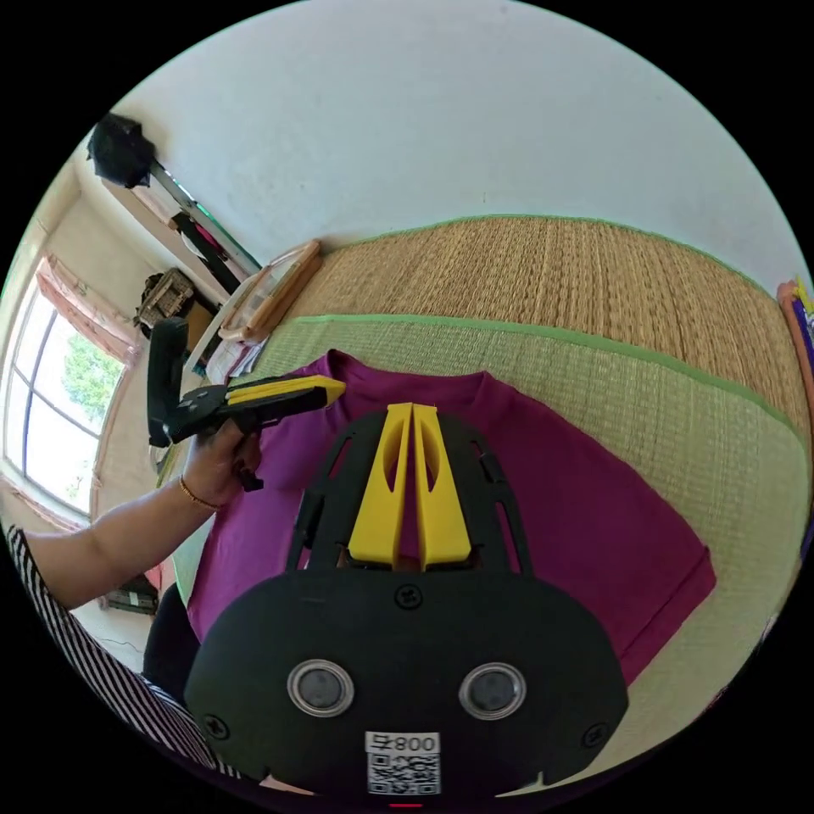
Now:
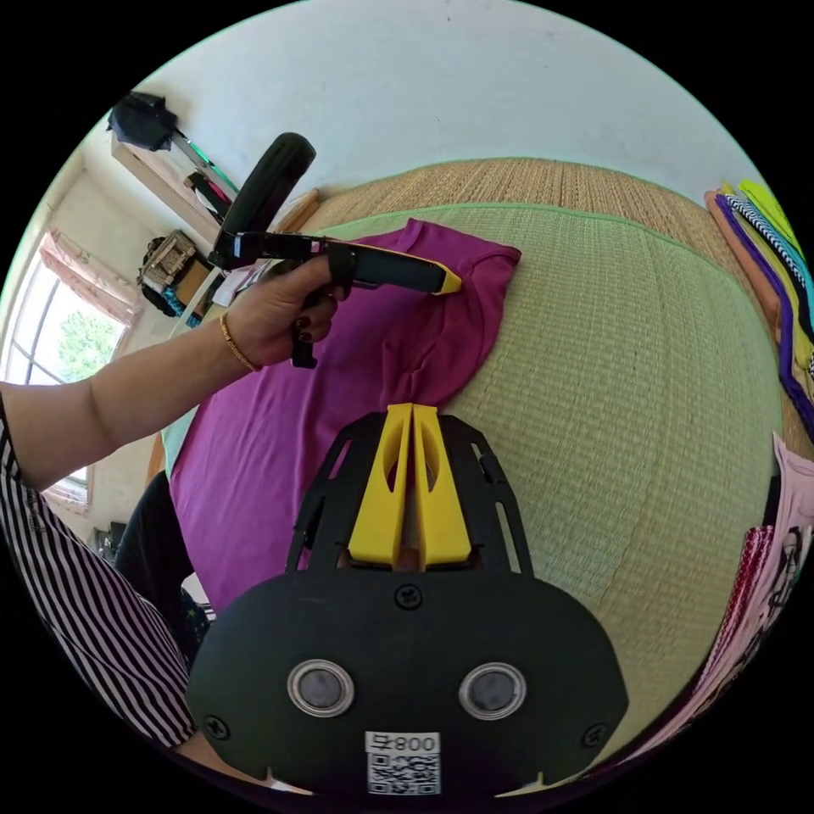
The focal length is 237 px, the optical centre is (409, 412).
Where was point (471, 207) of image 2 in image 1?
[566, 339]
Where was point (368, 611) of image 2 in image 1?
on the gripper
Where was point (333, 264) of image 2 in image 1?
moved
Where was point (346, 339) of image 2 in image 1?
hidden
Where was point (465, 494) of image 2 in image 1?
on the gripper
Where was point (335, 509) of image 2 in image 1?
on the gripper
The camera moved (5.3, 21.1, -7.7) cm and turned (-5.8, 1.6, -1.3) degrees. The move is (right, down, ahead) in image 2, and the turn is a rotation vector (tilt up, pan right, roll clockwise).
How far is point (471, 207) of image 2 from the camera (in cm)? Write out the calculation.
In image 1: (566, 339)
Lens distortion: too large to triangulate
Depth ≈ 25.9 cm
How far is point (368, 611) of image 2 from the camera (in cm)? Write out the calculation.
In image 1: it moves with the camera, so can't triangulate
Depth ≈ 4.1 cm
